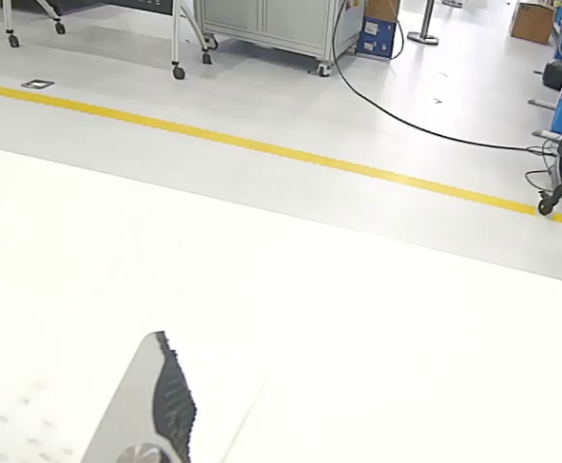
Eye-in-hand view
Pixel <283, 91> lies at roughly 2.97 m from the camera.
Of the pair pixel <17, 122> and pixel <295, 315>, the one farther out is pixel <17, 122>.
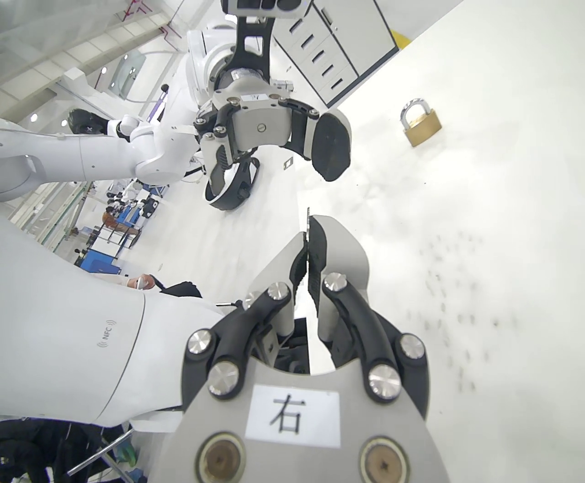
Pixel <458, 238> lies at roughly 0.23 m from the camera.
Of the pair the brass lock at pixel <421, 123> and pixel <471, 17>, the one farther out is pixel <471, 17>.
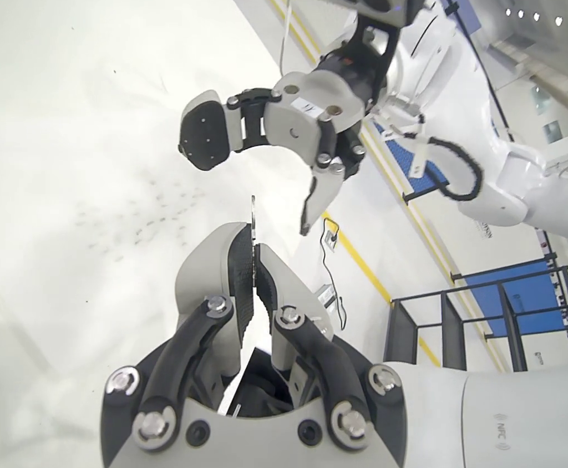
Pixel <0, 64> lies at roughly 0.20 m from the camera.
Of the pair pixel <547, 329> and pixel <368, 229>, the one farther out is pixel <547, 329>.
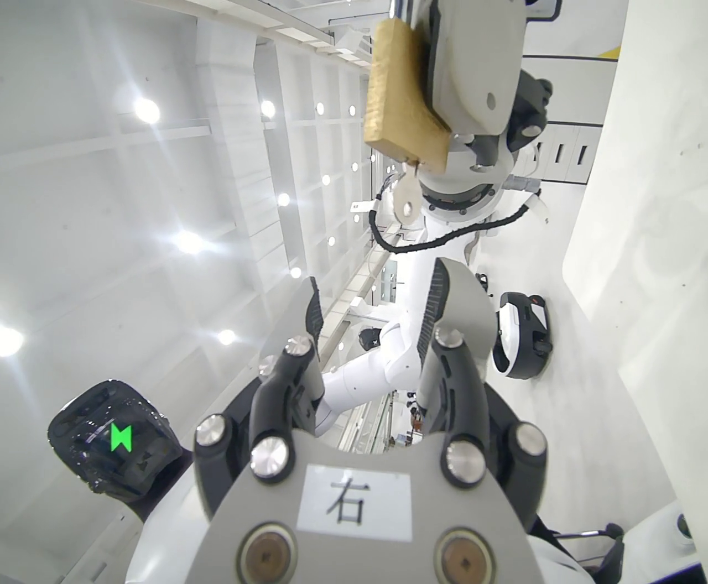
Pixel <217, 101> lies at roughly 4.47 m from the camera.
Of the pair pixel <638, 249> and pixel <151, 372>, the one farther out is pixel <151, 372>.
